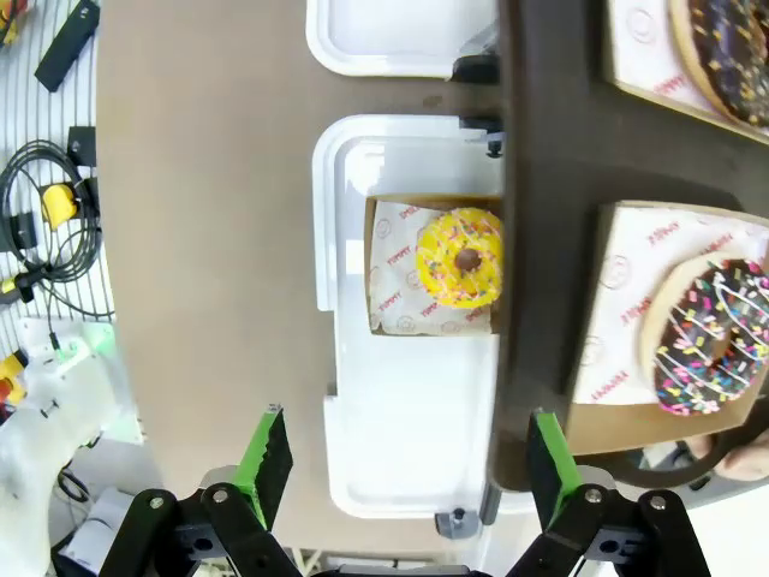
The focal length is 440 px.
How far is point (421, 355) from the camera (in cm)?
44.6
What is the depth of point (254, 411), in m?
0.484
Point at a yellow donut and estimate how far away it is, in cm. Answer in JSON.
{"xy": [460, 245], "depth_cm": 37.9}
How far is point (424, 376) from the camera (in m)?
0.454
